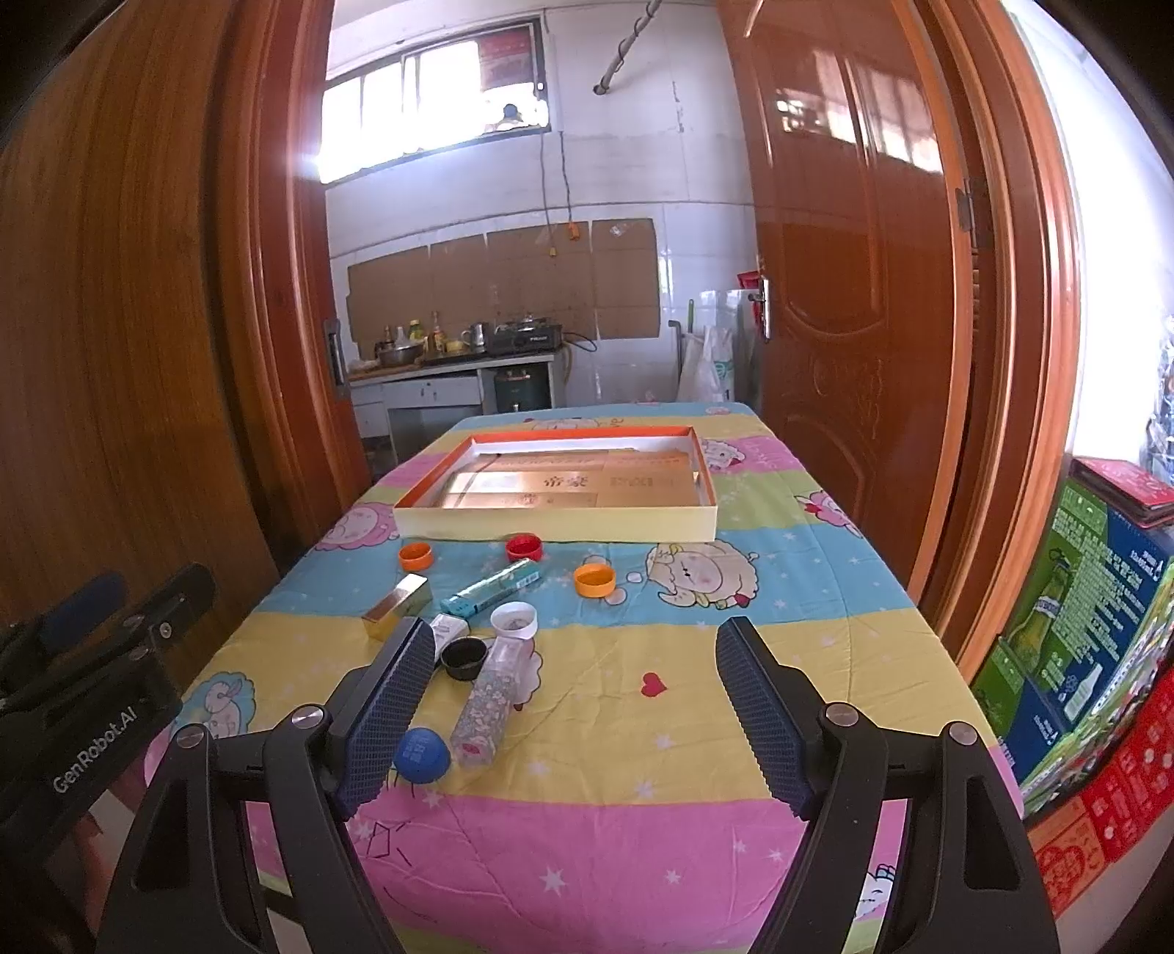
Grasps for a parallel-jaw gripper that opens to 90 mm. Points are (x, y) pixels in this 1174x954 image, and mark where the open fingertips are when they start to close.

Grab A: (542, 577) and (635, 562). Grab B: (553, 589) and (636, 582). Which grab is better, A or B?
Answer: B

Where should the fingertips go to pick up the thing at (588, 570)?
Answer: [[561, 586], [630, 582]]

